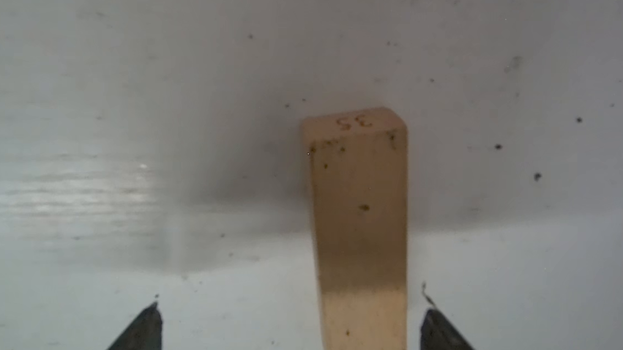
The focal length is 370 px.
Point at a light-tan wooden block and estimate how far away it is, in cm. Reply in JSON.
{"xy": [354, 143], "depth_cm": 8.7}
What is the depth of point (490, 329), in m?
0.13
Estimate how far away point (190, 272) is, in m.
0.11
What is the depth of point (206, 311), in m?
0.12
